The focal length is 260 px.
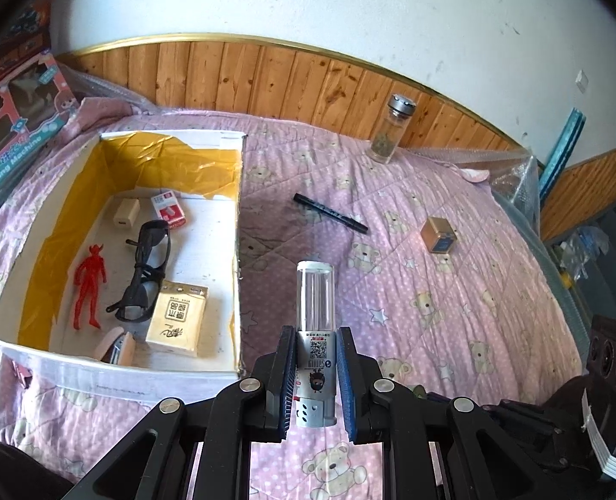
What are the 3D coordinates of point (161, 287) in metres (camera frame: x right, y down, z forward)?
(-0.170, 0.041, 0.270)

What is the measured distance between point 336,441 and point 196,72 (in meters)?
0.802

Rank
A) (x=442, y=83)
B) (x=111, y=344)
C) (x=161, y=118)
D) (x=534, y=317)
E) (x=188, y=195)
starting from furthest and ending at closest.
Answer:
(x=442, y=83), (x=161, y=118), (x=534, y=317), (x=188, y=195), (x=111, y=344)

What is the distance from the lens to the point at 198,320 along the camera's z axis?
0.243 meters

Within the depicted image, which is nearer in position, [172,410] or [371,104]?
[172,410]

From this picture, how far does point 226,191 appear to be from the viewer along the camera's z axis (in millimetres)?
390

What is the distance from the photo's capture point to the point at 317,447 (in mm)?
206

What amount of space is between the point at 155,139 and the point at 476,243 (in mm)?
658

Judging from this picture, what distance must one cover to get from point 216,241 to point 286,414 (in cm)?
30.7

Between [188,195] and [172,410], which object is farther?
[188,195]

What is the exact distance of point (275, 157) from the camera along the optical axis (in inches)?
20.86

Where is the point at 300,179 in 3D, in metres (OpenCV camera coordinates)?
(-0.015, -0.135, 0.492)

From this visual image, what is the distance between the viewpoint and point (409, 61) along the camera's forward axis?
0.561m

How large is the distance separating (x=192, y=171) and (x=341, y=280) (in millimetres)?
268

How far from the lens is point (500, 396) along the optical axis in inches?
10.99

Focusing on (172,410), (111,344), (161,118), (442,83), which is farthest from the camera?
(442,83)

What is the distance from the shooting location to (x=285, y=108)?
2.151ft

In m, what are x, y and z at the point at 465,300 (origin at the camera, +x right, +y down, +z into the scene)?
(0.272, 0.084, 0.393)

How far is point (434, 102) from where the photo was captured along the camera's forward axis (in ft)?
2.138

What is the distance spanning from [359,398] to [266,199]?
39.3 cm

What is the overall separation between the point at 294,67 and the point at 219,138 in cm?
41.4

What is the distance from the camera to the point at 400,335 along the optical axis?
0.320 m

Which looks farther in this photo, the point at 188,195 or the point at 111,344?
the point at 188,195
